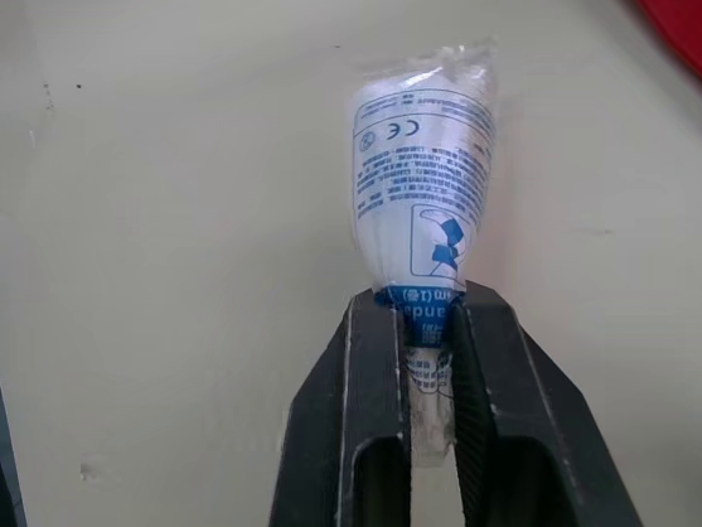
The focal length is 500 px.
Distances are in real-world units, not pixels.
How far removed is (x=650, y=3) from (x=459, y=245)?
10.4 centimetres

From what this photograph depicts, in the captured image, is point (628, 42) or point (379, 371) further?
point (628, 42)

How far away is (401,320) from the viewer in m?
0.08

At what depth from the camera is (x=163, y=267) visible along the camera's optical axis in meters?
0.13

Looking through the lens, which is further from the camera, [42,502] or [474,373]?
[42,502]

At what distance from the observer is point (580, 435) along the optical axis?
0.194 ft

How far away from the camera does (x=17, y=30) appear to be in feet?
0.53

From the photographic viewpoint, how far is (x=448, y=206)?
0.09 metres

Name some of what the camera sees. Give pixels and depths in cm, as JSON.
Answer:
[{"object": "wrapped packet", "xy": [419, 169], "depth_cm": 9.1}]

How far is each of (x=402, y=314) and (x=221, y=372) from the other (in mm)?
54

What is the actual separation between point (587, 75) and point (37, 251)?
0.510ft

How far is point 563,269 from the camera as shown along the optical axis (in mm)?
112

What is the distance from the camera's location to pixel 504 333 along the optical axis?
7.3 centimetres

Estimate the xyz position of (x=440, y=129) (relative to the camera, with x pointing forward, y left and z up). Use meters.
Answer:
(0.094, -0.017, 0.026)

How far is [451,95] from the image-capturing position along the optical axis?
9.7 centimetres

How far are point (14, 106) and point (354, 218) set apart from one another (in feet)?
0.40

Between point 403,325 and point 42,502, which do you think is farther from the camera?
point 42,502

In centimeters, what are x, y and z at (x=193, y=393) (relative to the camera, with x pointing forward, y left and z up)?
(11.5, 3.7, -3.0)
